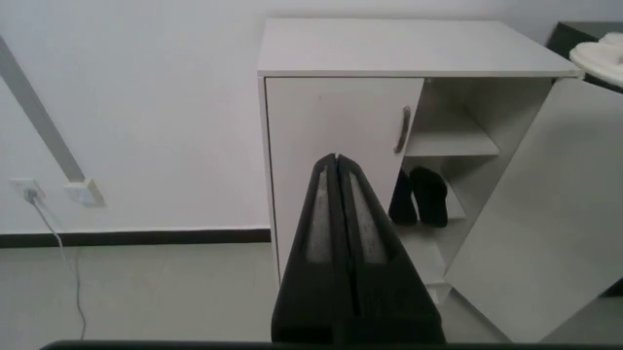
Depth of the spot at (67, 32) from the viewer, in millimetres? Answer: Around 753 mm.
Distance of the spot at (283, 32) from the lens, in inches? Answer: Around 26.0 in.
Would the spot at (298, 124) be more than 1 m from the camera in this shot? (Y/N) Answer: N.
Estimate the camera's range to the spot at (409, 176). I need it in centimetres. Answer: Around 105.3 cm.
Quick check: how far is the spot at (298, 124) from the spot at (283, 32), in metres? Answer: Around 0.221 m.
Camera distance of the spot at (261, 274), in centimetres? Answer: Around 120.9 cm.
